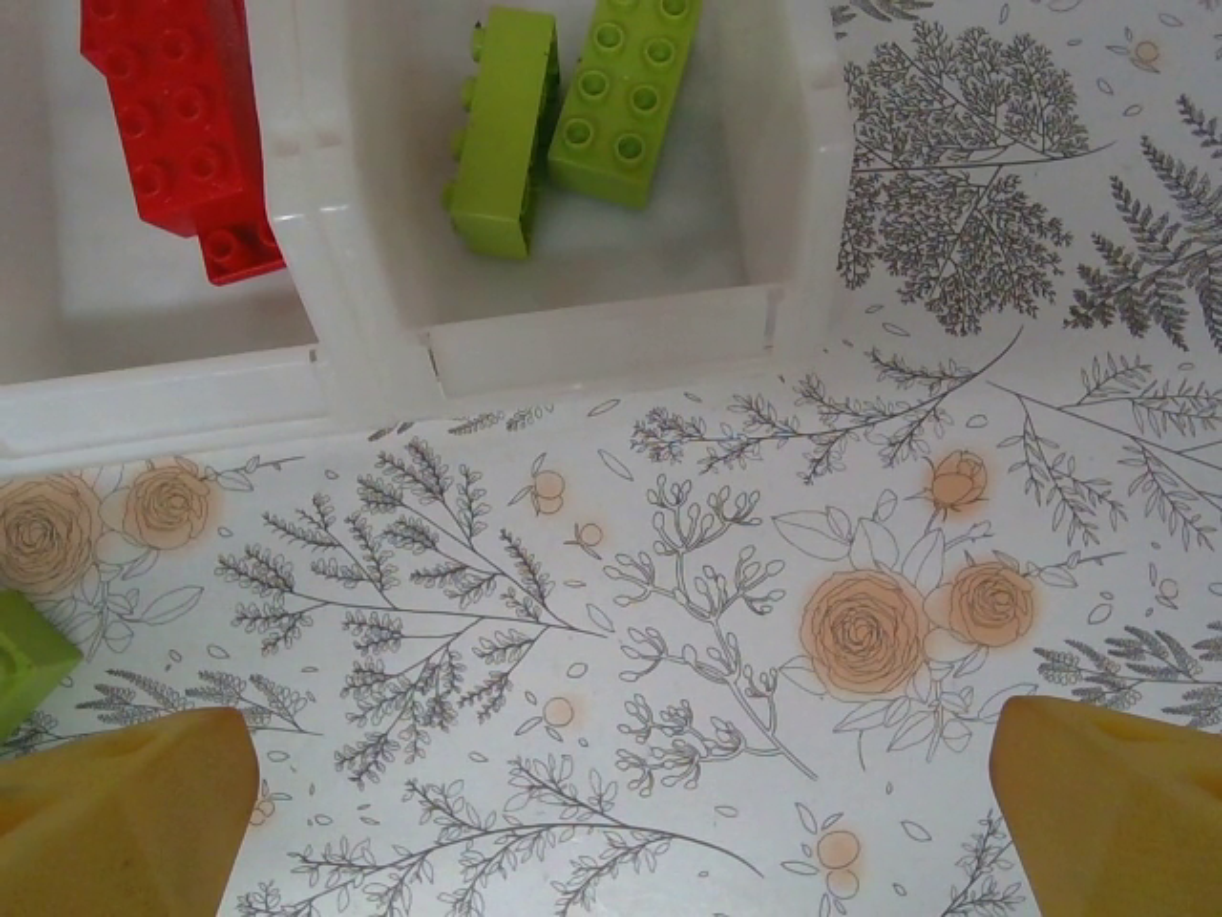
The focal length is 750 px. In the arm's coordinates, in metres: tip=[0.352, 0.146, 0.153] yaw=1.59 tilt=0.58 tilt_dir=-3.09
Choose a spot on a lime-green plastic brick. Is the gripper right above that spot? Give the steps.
Lime-green plastic brick: at (621, 96)
Going straight down, the gripper lands at: (629, 638)
Error right in the picture ≈ 0.001 m
Error up in the picture ≈ 0.161 m
Picture right, in the arm's axes = (cos(yaw), sin(yaw)) = (cos(1.59), sin(1.59)) = (-0.019, 1.000)
Picture up, in the arm's axes = (-sin(yaw), cos(yaw)) = (-1.000, -0.019)
Move = error right × picture right + error up × picture up = 0.001 × (-0.019, 1.000) + 0.161 × (-1.000, -0.019) = (-0.161, -0.002) m
Goal = tip + move = (0.352, 0.146) + (-0.161, -0.002) = (0.191, 0.144) m
Length of the move = √((-0.161)² + (-0.002)²) = 0.161 m
Lined up (within 0.02 m)? 0.161 ≥ 0.02, so no
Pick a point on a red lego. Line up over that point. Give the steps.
Red lego: at (172, 58)
Going straight down, the gripper lands at: (629, 638)
Error right in the picture ≈ -0.120 m
Error up in the picture ≈ 0.158 m
Picture right, in the arm's axes = (cos(yaw), sin(yaw)) = (cos(1.59), sin(1.59)) = (-0.019, 1.000)
Picture up, in the arm's axes = (-sin(yaw), cos(yaw)) = (-1.000, -0.019)
Move = error right × picture right + error up × picture up = -0.120 × (-0.019, 1.000) + 0.158 × (-1.000, -0.019) = (-0.156, -0.123) m
Goal = tip + move = (0.352, 0.146) + (-0.156, -0.123) = (0.196, 0.023) m
Length of the move = √((-0.156)² + (-0.123)²) = 0.199 m
Already lined up (within 0.02 m)? 0.199 ≥ 0.02, so no
